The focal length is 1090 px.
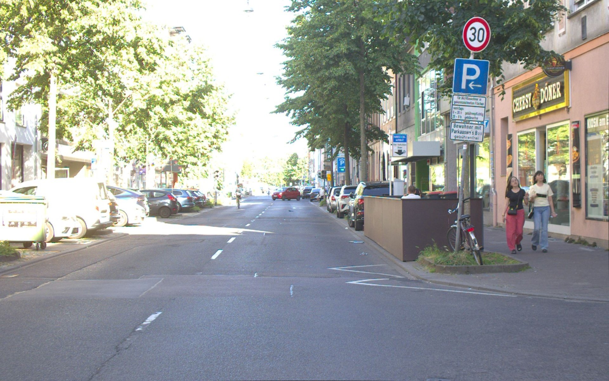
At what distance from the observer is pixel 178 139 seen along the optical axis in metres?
58.1

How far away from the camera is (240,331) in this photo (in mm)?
11865

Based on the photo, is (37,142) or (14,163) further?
(37,142)

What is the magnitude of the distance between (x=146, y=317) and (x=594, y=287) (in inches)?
282

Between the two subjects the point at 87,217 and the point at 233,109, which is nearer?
the point at 87,217

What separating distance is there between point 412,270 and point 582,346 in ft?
32.8

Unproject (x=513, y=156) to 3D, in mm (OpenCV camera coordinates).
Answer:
(6527, -937, 33626)

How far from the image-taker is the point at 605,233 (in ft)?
77.0

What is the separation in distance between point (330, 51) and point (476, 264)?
28510 millimetres

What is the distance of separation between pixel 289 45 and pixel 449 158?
32.0 feet

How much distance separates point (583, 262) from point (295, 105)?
3916 centimetres

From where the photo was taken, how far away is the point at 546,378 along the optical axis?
8.87m

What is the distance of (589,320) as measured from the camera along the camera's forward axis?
12.9 m

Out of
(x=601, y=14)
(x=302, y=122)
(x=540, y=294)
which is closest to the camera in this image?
(x=540, y=294)

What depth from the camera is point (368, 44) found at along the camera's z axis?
47.1 meters

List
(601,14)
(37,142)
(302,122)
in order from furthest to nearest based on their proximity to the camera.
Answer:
(302,122) → (37,142) → (601,14)

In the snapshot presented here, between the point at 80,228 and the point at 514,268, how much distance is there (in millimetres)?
14443

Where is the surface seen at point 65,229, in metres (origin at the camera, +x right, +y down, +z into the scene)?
(-6.46, 1.15, 29.66)

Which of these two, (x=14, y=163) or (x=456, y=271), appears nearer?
(x=456, y=271)

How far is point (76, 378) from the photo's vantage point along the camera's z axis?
8822 millimetres

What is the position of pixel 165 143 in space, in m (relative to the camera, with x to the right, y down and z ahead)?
(-7.59, -2.39, 60.06)

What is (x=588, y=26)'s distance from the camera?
2475 cm

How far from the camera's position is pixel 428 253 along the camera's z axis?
857 inches
